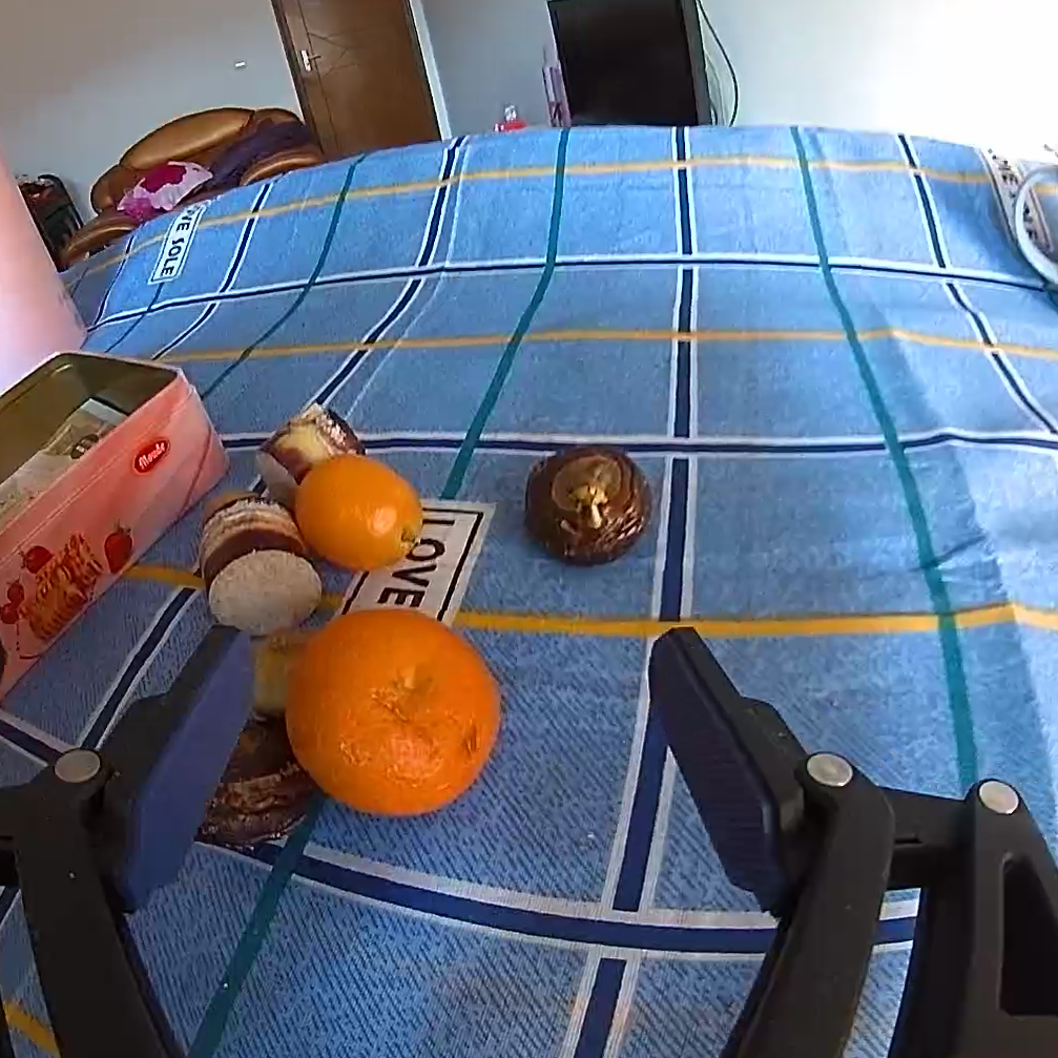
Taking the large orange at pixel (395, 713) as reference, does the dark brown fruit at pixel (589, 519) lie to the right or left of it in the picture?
Right

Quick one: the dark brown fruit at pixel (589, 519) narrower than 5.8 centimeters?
Yes

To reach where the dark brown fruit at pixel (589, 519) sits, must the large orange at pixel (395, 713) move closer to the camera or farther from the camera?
Farther

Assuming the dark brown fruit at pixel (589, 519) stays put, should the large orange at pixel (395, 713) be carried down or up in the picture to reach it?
Up

